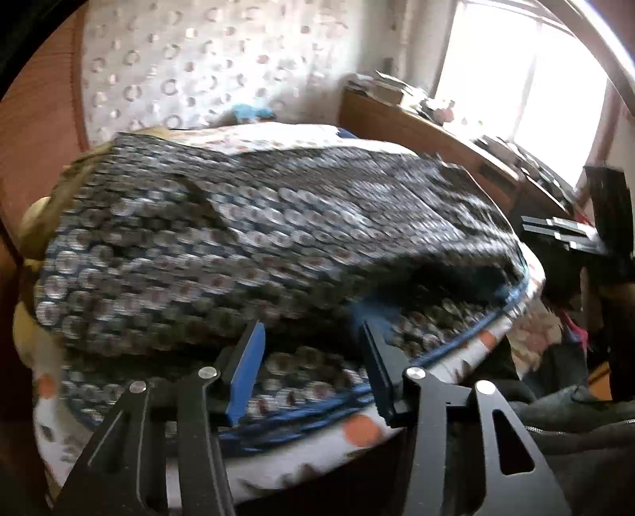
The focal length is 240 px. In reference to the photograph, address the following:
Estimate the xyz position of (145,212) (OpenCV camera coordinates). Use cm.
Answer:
(-12.8, -4.3, 15.7)

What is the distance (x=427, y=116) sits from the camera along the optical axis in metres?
1.415

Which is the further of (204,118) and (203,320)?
(204,118)

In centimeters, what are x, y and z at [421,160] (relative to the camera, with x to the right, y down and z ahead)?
(21.0, -20.1, 39.6)

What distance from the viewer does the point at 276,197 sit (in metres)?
0.232

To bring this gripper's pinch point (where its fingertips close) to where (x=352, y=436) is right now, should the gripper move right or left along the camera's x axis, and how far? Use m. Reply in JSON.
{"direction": "right", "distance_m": 0.024}

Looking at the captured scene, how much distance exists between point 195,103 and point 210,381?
2.072 metres

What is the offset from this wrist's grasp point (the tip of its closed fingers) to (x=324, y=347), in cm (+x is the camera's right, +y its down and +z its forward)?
(1.0, 1.8, 2.5)

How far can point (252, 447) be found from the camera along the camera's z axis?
3.90 inches

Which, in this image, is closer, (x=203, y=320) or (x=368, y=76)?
(x=203, y=320)

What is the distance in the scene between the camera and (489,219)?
0.293 m

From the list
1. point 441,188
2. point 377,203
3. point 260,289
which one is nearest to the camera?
point 260,289

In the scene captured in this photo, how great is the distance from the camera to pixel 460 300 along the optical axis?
197 mm

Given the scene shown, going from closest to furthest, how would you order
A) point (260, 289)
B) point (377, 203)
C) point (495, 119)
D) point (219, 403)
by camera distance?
point (219, 403) < point (260, 289) < point (377, 203) < point (495, 119)

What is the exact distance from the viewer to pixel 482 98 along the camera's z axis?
1.151 meters

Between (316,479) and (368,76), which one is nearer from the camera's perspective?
(316,479)

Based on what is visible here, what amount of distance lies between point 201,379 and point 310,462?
8.0 centimetres

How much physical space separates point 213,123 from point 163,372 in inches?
81.20

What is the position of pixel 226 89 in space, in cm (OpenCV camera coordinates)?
(-65.3, -139.5, 146.2)

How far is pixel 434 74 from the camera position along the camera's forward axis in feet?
4.340

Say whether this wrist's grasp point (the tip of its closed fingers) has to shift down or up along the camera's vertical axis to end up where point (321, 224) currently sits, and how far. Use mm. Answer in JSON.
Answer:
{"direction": "up", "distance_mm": 73}

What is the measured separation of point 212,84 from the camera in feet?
4.527

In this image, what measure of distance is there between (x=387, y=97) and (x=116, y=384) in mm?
2056

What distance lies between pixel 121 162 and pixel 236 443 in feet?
0.819

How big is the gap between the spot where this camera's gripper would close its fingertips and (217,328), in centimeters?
5.5

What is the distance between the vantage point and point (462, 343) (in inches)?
6.65
